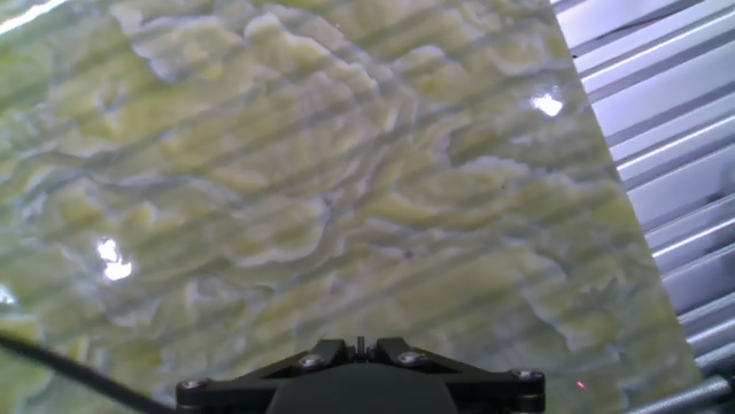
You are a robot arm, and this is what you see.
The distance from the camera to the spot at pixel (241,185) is 438 mm.
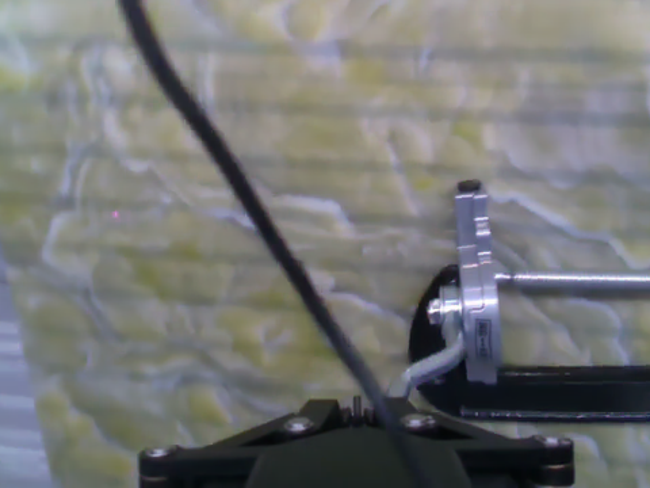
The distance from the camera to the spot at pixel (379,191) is 445 mm.
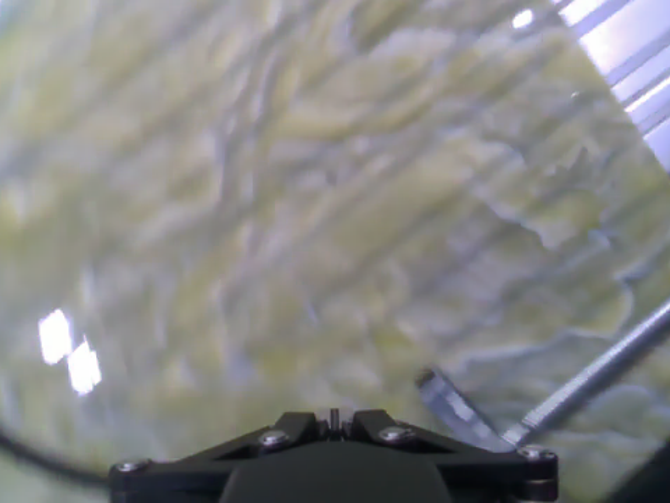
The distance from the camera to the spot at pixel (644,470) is 447 mm.
